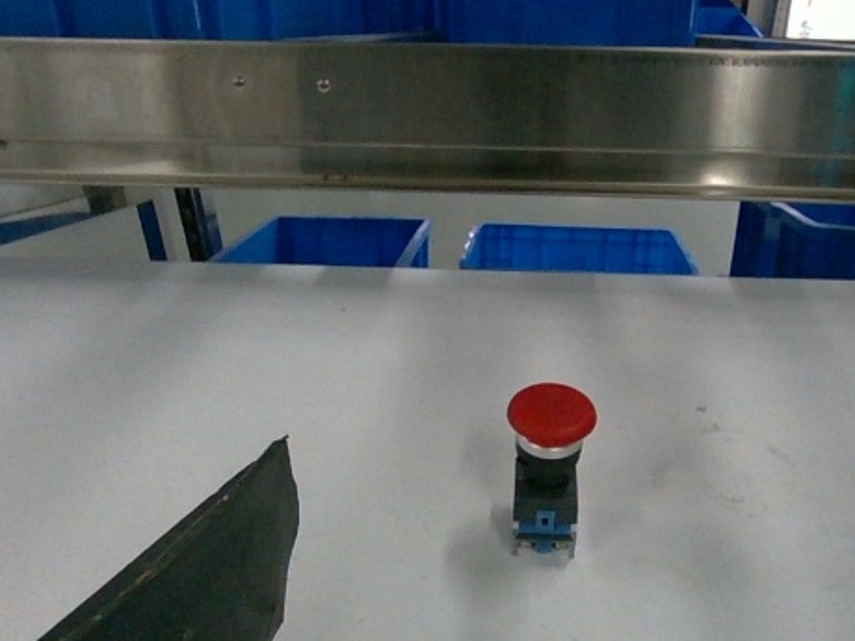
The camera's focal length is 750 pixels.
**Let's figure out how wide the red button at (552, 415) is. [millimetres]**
The red button at (552, 415): about 37 mm.

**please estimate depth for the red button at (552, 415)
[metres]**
The depth is 0.320 m.

